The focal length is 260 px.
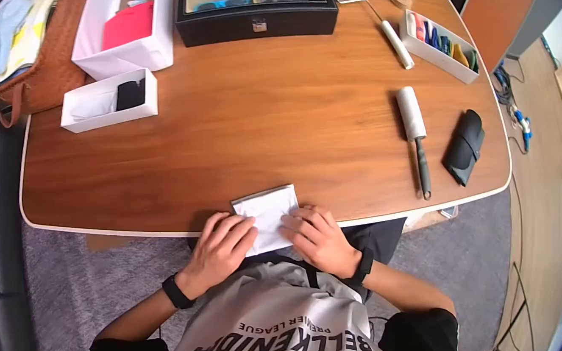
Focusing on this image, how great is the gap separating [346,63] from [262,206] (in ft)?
1.115

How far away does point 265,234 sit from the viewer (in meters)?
0.439

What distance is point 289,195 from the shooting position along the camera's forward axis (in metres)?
0.452

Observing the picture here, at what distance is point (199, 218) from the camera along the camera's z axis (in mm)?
452

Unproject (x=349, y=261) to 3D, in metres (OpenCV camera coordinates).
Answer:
(0.122, 0.144, 0.418)

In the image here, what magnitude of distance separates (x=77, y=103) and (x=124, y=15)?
0.825 feet

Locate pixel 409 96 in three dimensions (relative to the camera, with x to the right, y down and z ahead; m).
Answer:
(0.271, -0.148, 0.467)

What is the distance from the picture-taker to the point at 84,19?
0.391 metres

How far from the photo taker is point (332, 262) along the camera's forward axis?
41.1 centimetres

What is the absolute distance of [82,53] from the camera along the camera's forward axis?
39.4 cm

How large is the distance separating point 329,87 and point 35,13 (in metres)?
0.655

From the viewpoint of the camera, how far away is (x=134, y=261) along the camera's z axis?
1.041 metres

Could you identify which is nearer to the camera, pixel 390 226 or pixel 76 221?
pixel 76 221

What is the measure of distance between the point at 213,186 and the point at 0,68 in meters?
0.516

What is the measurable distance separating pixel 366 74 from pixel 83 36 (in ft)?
2.076

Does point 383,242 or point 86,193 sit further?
point 383,242

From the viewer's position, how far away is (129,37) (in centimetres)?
45.3

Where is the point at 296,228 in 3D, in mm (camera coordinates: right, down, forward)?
(27, 86, 423)

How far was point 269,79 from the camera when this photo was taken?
19.57 inches

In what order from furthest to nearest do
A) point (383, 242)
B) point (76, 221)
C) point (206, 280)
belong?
1. point (383, 242)
2. point (76, 221)
3. point (206, 280)

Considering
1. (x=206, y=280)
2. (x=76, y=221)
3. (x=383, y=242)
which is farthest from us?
(x=383, y=242)

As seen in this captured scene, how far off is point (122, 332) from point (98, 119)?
0.432m
